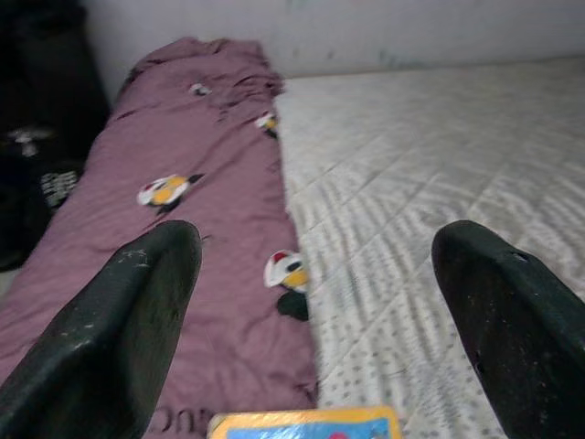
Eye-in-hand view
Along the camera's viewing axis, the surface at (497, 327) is 7 centimeters out.
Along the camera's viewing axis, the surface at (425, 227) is 62 centimeters out.
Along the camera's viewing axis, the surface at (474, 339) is 8 centimeters out.
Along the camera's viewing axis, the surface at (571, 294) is 6 centimeters out.
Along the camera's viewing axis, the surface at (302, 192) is 72 centimeters out.
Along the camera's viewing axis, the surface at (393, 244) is 59 centimeters out.
